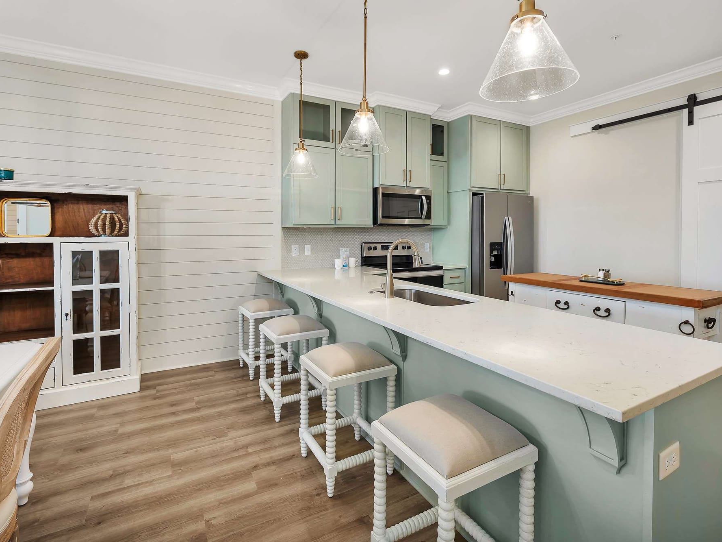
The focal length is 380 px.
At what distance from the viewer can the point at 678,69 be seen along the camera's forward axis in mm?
3426

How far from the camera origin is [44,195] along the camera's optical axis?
2.89 metres

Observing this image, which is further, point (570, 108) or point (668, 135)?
point (570, 108)

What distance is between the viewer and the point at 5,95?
2.82 m

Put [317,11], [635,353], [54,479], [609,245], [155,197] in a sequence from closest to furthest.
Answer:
[635,353] → [54,479] → [317,11] → [155,197] → [609,245]

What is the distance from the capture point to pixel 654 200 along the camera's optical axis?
3.72 metres

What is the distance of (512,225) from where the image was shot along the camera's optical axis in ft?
14.7

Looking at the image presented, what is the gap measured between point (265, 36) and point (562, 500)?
3209mm

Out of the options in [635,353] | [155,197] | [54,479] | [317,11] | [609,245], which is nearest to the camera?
[635,353]

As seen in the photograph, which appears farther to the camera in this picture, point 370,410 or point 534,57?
point 370,410

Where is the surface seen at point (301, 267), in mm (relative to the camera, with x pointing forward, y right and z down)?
(4030, -630, -33)

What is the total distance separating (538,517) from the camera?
1.29 meters

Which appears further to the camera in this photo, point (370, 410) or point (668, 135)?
point (668, 135)

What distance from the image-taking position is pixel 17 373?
1392 millimetres

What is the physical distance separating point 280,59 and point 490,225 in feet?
8.86

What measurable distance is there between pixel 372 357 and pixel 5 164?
123 inches

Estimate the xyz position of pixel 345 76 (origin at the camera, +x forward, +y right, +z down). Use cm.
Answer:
(351, -14, -177)

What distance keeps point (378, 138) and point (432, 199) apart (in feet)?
7.98

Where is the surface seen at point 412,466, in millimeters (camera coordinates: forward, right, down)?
(1163, 155, 588)

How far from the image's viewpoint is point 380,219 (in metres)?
4.09

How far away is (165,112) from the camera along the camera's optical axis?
11.0 feet

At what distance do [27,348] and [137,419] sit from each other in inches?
44.8

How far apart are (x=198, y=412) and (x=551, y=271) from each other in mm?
4051
